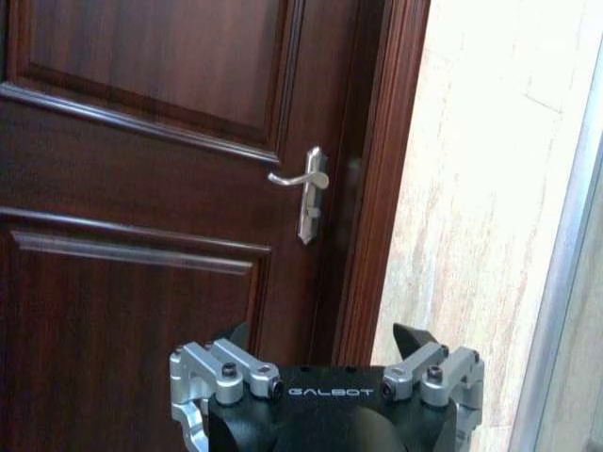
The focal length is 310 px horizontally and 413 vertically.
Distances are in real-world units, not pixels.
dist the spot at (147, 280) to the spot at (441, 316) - 57.1 cm
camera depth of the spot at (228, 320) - 58.4 cm
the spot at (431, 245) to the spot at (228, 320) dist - 41.0 cm
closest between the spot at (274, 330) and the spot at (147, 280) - the spot at (147, 280)
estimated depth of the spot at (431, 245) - 60.4 cm
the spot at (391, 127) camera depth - 52.2 cm
